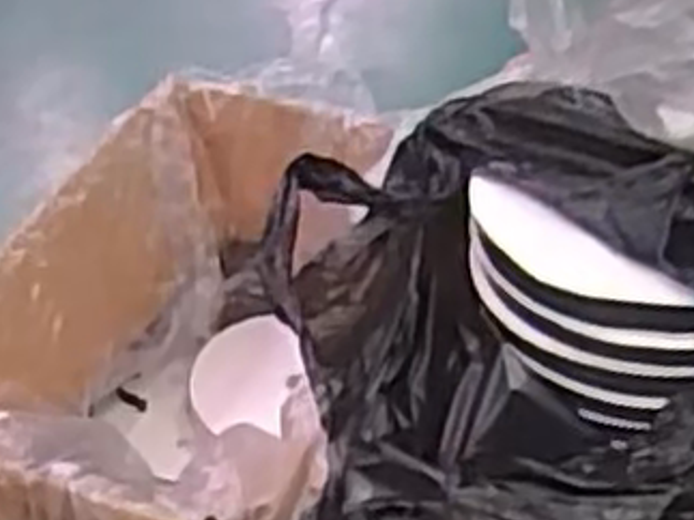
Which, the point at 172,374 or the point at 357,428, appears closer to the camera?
the point at 357,428

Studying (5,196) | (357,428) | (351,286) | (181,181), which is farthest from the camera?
(5,196)

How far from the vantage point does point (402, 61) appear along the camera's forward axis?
80.98 inches

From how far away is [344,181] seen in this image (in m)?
0.947

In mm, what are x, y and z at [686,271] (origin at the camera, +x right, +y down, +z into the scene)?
(172, 7, 773)

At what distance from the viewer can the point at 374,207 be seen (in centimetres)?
92.9

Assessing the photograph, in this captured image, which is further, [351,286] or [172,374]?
[172,374]

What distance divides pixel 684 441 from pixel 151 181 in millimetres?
681

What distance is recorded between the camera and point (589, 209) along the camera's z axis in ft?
2.671

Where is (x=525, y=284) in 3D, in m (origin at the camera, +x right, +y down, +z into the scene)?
(0.095, 0.014, 0.803)

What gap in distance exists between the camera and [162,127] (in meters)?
1.356

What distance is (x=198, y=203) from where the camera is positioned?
1394mm

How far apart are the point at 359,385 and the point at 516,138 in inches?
6.81

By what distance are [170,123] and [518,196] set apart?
0.597 metres

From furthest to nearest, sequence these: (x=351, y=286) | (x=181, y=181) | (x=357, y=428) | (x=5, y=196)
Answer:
(x=5, y=196)
(x=181, y=181)
(x=351, y=286)
(x=357, y=428)

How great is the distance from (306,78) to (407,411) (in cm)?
56.8

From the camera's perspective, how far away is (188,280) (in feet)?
4.523

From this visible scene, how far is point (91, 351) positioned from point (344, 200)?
0.374m

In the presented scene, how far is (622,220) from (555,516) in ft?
0.598

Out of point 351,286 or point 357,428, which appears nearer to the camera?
point 357,428

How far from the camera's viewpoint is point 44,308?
1.180m

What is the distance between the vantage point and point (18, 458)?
40.04 inches

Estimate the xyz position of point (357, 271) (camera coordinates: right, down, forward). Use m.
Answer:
(0.006, 0.008, 0.933)
